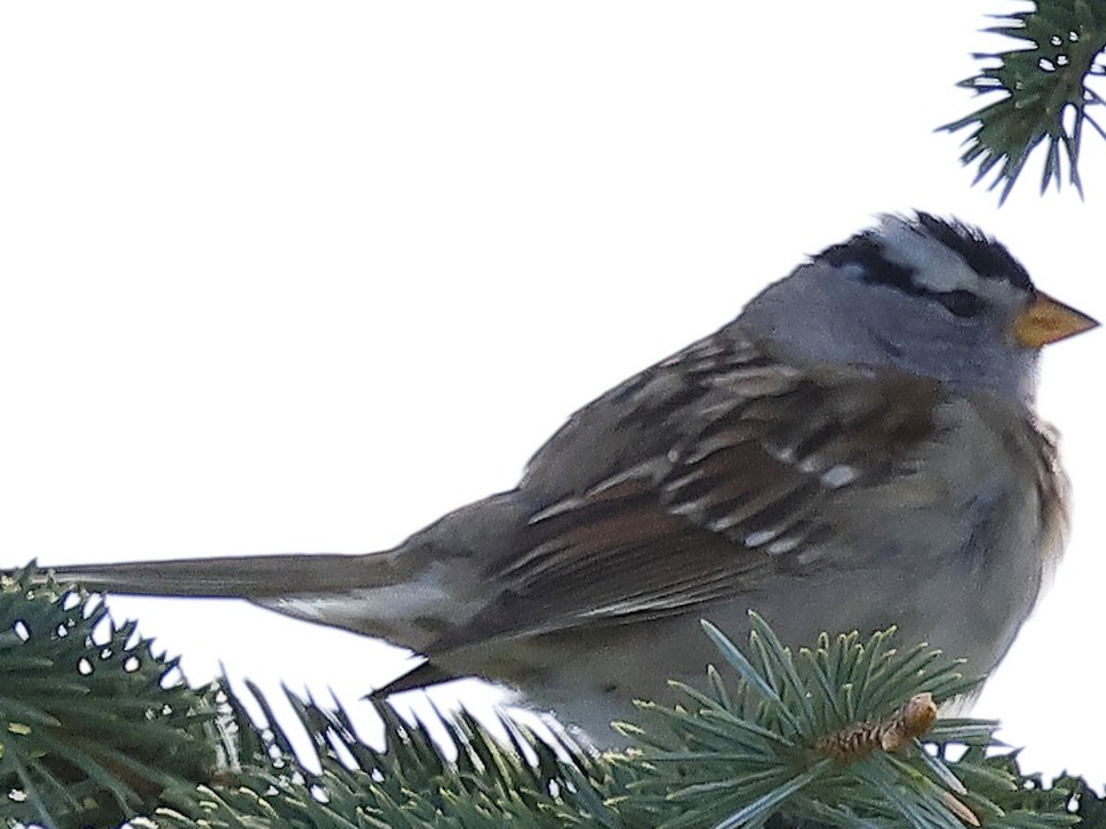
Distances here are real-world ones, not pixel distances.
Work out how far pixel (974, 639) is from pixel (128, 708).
13.4 cm
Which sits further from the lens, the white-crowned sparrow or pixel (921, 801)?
the white-crowned sparrow
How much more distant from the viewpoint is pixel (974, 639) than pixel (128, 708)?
9.2 cm
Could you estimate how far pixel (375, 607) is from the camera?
40.0 cm
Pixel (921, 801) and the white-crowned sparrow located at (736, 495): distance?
15.6 cm
